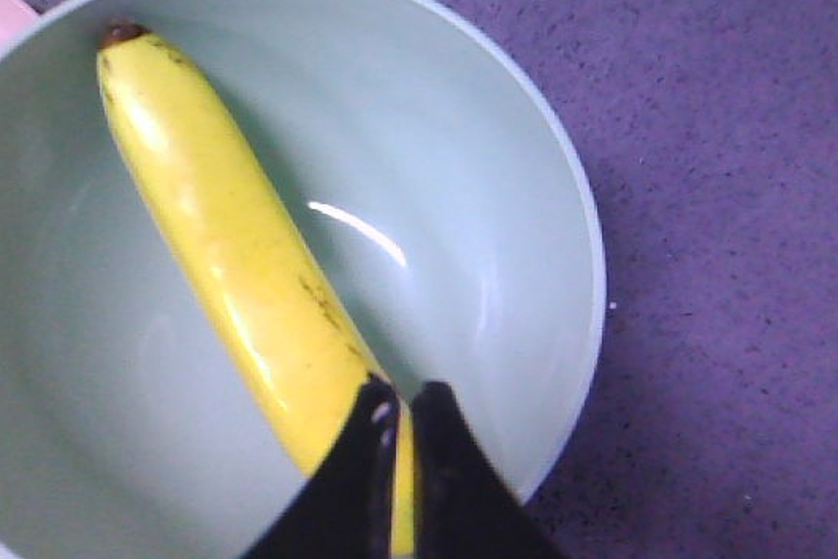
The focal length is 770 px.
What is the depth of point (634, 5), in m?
0.383
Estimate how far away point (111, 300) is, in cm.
27.0
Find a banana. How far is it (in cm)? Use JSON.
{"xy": [300, 353], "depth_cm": 22.8}
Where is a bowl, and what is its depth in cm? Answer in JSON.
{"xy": [75, 412], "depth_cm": 24.2}
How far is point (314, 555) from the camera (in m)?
0.072
